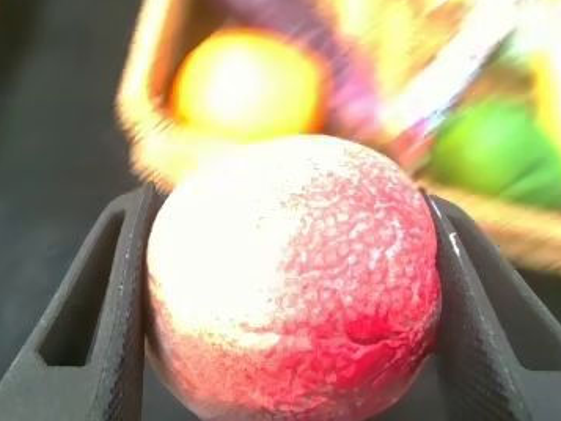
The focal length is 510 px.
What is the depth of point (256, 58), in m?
0.240
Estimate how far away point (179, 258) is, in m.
0.099
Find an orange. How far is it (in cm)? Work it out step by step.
Position in the image: (250, 79)
Opposite edges: (177, 77), (323, 95)
Size in the image = sqrt((323 - 177)**2 + (95 - 77)**2) = 147 px
Actual size ~ 7.2 cm
Distance = focal length * actual size / size in the image = 510 * 7.2 / 147 = 25.0 cm
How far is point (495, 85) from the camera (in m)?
0.325
